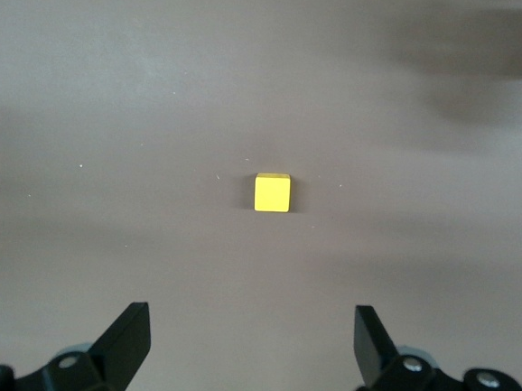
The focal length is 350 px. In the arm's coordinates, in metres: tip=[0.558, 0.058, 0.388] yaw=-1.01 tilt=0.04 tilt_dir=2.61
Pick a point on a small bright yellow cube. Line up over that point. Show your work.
Small bright yellow cube: pixel (273, 185)
Spot straight below the gripper: (277, 196)
Offset right in the picture ≈ -0.007 m
Offset up in the picture ≈ 0.016 m
Picture right, in the arm's axes = (cos(yaw), sin(yaw)) = (cos(-1.01), sin(-1.01)) = (0.532, -0.847)
Picture up, in the arm's axes = (-sin(yaw), cos(yaw)) = (0.847, 0.532)
Move = offset right × picture right + offset up × picture up = -0.007 × (0.532, -0.847) + 0.016 × (0.847, 0.532) = (0.010, 0.014) m
Target = tip + move = (0.558, 0.058) + (0.010, 0.014) = (0.568, 0.072) m
Distance to move = √(0.010² + 0.014²) = 0.017 m
Lined up before moving (within 0.02 m)? 0.017 < 0.02, so yes
